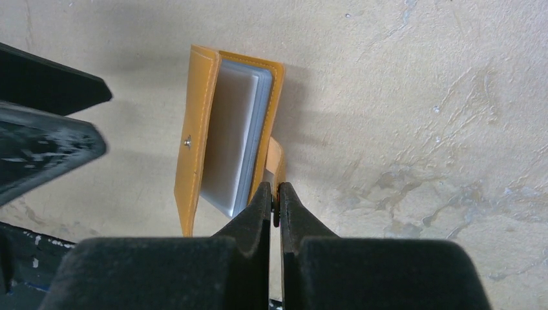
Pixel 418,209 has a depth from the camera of 19 centimetres.
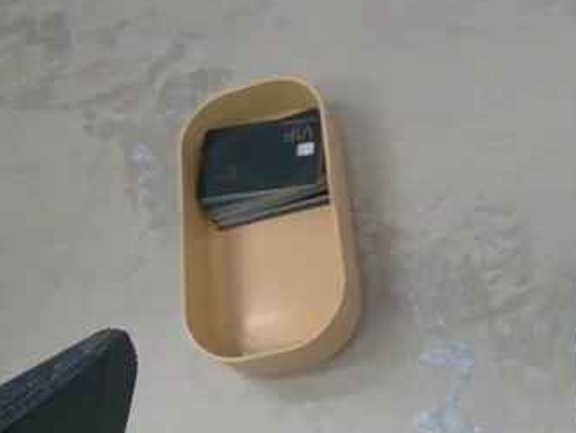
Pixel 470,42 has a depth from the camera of 51 centimetres.
